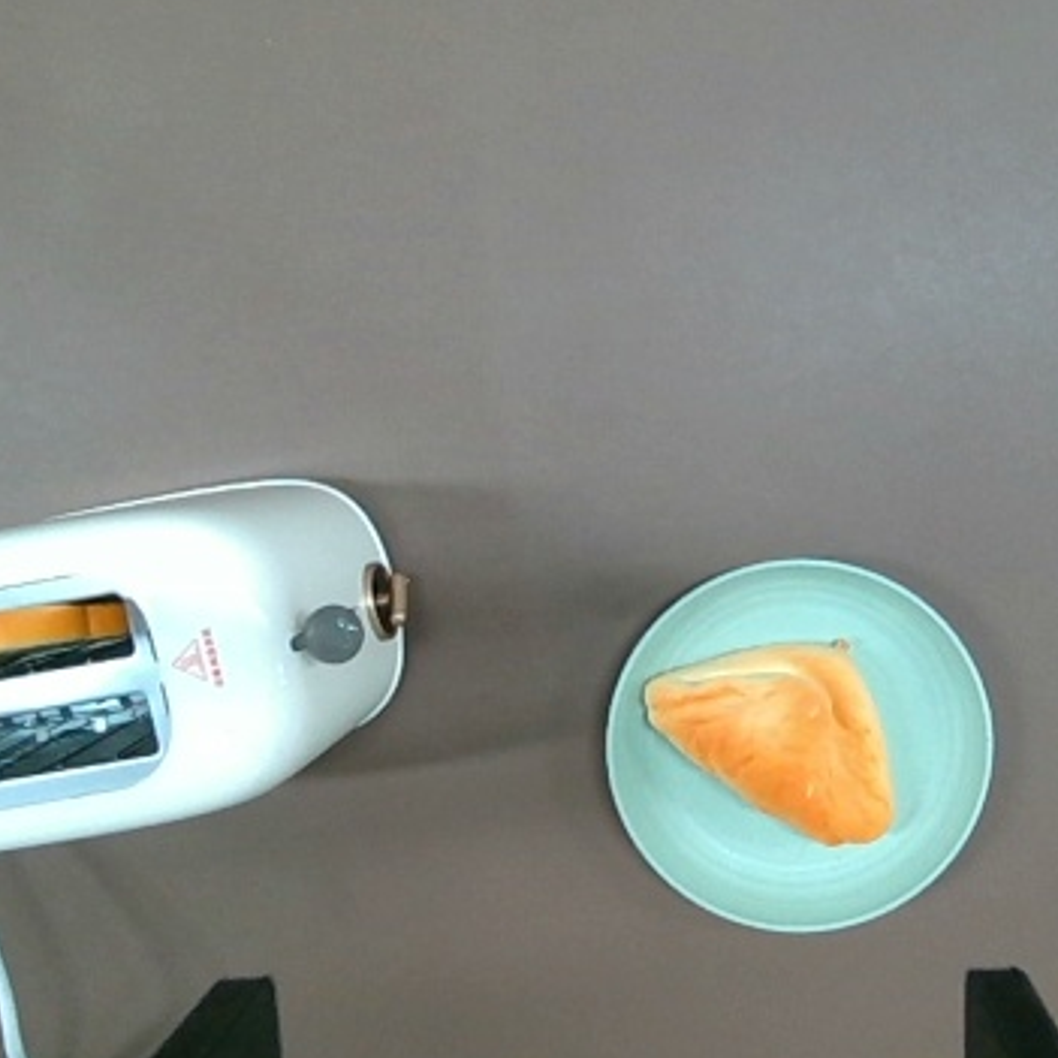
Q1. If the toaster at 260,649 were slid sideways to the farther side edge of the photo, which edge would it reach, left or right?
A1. right

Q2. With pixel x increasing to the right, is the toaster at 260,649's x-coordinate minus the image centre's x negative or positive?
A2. negative

